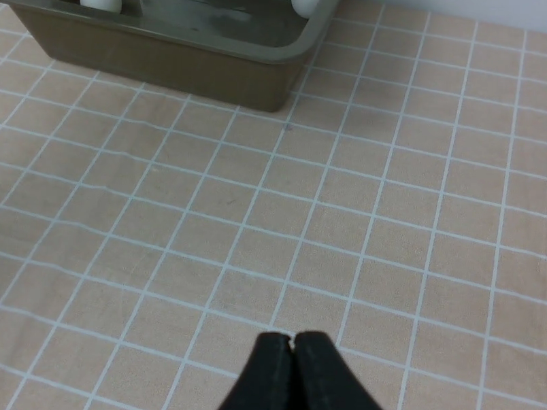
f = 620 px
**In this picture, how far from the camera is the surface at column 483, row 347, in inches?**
Roughly 16.7 inches

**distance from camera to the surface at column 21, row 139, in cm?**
Roughly 54.6 centimetres

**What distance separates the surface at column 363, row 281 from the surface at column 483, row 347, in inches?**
Roughly 3.7 inches

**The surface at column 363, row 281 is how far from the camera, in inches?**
Roughly 17.9 inches

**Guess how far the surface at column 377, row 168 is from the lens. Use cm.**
Roughly 52.3 centimetres

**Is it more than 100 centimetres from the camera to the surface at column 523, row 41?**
No

